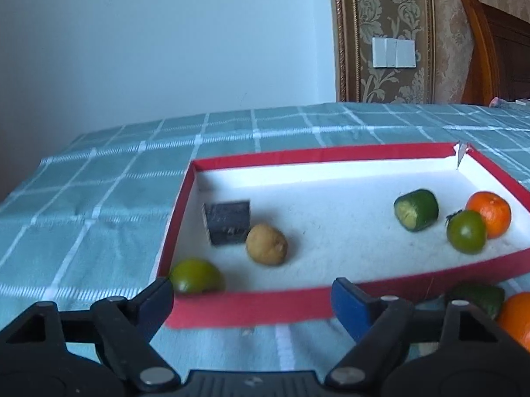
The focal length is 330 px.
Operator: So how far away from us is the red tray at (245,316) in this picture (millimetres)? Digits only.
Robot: 178
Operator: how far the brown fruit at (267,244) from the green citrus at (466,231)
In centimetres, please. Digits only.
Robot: 15.2
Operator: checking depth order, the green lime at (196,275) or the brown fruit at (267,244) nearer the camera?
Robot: green lime
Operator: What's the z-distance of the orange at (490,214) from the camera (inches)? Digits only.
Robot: 8.5
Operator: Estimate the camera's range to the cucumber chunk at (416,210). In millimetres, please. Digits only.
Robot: 237
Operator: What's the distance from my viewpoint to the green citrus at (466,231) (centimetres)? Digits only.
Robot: 20.7
